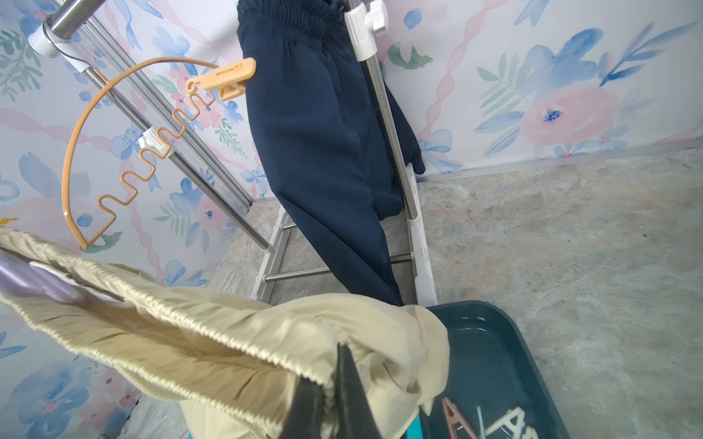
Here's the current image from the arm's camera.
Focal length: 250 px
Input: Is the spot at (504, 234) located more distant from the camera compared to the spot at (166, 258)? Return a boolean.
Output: False
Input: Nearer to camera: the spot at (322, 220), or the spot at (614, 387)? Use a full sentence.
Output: In the depth comparison of the spot at (322, 220) and the spot at (614, 387), the closer one is the spot at (322, 220).
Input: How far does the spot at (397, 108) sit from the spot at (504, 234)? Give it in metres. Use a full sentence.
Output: The spot at (504, 234) and the spot at (397, 108) sit about 0.327m from each other.
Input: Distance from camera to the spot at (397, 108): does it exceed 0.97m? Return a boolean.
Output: False
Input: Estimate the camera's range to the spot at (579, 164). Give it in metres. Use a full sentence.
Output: Seen from the camera, the spot at (579, 164) lies at a depth of 0.506m.
